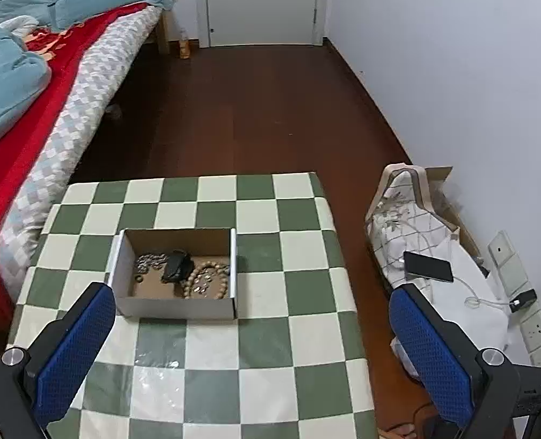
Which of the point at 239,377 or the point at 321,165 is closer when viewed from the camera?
the point at 239,377

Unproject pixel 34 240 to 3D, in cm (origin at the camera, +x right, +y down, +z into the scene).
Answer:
(-48.3, 5.4, 55.7)

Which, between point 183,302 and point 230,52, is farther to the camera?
point 230,52

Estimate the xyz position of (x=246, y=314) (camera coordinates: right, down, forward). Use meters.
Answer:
(-0.034, 0.143, 0.480)

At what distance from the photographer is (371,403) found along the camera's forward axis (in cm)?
39.7

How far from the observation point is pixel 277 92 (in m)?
1.77

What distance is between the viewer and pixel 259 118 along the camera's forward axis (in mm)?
1587

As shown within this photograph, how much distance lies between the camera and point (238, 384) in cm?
41.1

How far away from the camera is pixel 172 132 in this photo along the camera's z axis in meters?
1.49

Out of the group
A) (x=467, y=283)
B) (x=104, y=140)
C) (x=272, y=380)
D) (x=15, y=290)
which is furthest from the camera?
(x=104, y=140)

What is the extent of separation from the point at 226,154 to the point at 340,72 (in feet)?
3.64

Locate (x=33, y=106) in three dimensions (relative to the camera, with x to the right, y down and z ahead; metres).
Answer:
(-0.708, -0.324, 0.762)

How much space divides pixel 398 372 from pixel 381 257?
344 millimetres

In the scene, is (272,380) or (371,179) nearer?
(272,380)

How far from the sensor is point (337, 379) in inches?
16.55

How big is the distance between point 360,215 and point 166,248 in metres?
0.86

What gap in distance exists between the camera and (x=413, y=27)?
42.17 inches

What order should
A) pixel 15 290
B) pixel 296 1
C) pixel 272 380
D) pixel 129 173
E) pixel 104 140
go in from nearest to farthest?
pixel 272 380 < pixel 15 290 < pixel 129 173 < pixel 104 140 < pixel 296 1

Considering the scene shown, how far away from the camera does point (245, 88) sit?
1.78 metres

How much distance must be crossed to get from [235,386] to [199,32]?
92.26 inches

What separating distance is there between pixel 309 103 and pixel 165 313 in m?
1.51

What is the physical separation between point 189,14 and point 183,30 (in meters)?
0.13

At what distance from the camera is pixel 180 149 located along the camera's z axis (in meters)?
1.41
